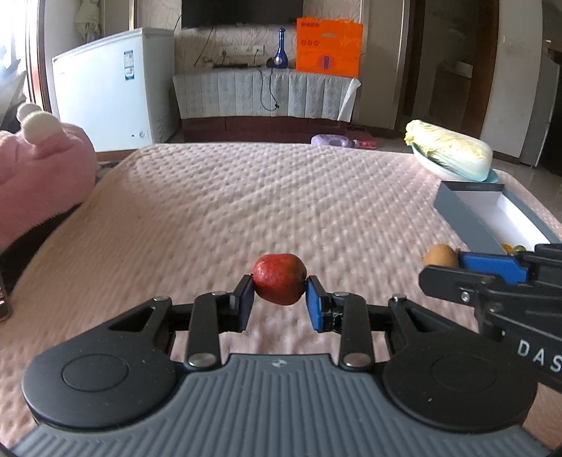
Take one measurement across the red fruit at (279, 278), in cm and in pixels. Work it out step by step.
Actual span ≈ 2.9 cm
Edges: (279, 254), (279, 304)
Span in pixels = 304 - 254 = 50 px
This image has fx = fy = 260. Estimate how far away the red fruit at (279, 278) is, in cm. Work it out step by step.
Distance from the camera = focal length * actual span / span in pixels = 260 * 2.9 / 50 = 15.1 cm
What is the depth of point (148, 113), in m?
1.410
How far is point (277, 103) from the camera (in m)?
1.592
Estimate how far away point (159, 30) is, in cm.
128.4
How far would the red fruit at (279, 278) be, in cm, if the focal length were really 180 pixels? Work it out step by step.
Distance from the camera = focal length * actual span / span in pixels = 180 * 2.9 / 50 = 10.4 cm
